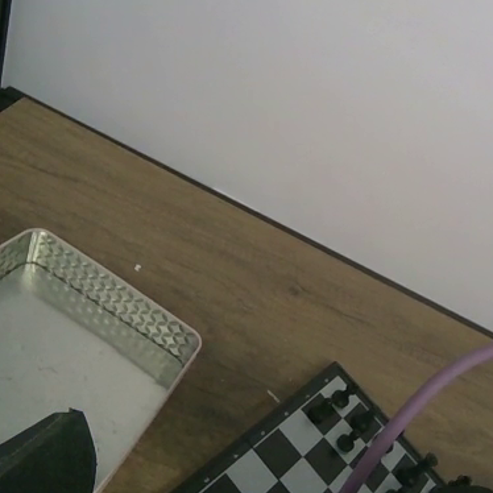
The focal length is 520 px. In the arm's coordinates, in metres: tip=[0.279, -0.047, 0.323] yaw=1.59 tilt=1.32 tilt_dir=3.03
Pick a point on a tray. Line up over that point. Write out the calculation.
Tray: pixel (32, 334)
Spot straight below the gripper: below the image
Offset right in the image: about -0.089 m
Offset up in the image: about 0.217 m
Image right, in the arm's axes = (cos(yaw), sin(yaw)) = (cos(1.59), sin(1.59)) = (-0.019, 1.000)
Image up, in the arm's axes = (-sin(yaw), cos(yaw)) = (-1.000, -0.019)
Move = offset right * image right + offset up * image up = -0.089 * (-0.019, 1.000) + 0.217 * (-1.000, -0.019) = (-0.215, -0.093) m
Goal = tip + move = (0.279, -0.047) + (-0.215, -0.093) = (0.064, -0.140) m
Length of the move = sqrt((-0.215)^2 + (-0.093)^2) = 0.234 m
Lined up before moving (within 0.02 m)? 0.234 >= 0.02, so no
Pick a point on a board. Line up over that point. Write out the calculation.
Board: pixel (284, 465)
Spot straight below the gripper: below the image
Offset right in the image: about 0.131 m
Offset up in the image: about 0.155 m
Image right, in the arm's axes = (cos(yaw), sin(yaw)) = (cos(1.59), sin(1.59)) = (-0.019, 1.000)
Image up, in the arm's axes = (-sin(yaw), cos(yaw)) = (-1.000, -0.019)
Move = offset right * image right + offset up * image up = 0.131 * (-0.019, 1.000) + 0.155 * (-1.000, -0.019) = (-0.157, 0.128) m
Goal = tip + move = (0.279, -0.047) + (-0.157, 0.128) = (0.122, 0.081) m
Length of the move = sqrt((-0.157)^2 + 0.128^2) = 0.203 m
Lined up before moving (within 0.02 m)? 0.203 >= 0.02, so no
